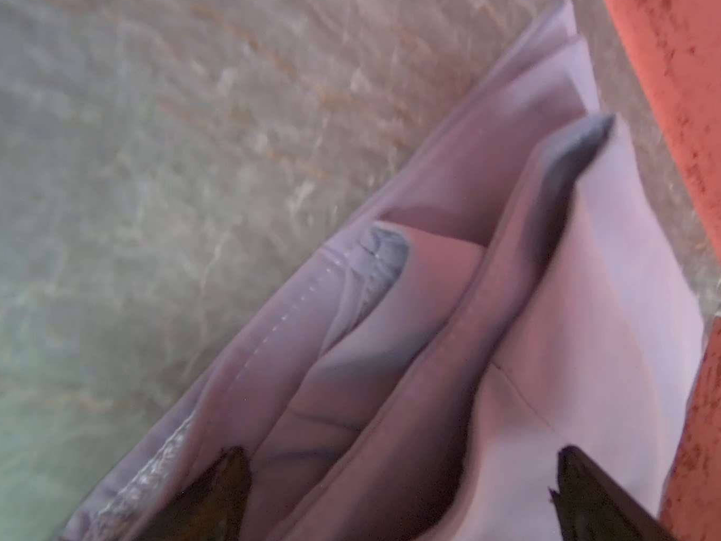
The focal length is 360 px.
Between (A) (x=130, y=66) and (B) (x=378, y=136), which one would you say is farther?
(B) (x=378, y=136)

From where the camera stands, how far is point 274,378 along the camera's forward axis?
10.3 cm

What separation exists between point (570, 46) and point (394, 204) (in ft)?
0.365

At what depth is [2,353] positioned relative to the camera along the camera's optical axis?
0.267ft

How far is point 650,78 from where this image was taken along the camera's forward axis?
20.7cm

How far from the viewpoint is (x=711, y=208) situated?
0.885 ft

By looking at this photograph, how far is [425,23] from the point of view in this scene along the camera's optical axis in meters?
0.123

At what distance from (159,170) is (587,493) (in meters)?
0.122

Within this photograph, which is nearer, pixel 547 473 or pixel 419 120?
pixel 547 473

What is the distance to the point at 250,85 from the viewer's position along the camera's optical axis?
9.9 centimetres

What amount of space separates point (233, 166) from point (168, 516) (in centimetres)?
7.5

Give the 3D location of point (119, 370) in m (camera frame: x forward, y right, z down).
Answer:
(0.091, -0.056, 0.022)

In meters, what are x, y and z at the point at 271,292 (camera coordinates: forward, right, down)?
(0.106, -0.025, 0.006)

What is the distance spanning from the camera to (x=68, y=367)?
0.283 feet

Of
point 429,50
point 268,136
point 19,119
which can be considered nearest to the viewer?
point 19,119

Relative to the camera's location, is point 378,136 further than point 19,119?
Yes

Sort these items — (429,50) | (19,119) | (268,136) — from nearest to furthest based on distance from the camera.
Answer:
(19,119) < (268,136) < (429,50)

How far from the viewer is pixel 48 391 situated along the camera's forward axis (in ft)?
0.280

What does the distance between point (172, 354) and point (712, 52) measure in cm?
29.9

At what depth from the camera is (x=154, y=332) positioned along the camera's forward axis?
93 millimetres

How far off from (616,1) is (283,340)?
23.9cm

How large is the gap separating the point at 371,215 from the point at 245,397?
0.062m

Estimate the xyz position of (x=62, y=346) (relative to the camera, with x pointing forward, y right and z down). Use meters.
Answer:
(0.086, -0.065, 0.016)
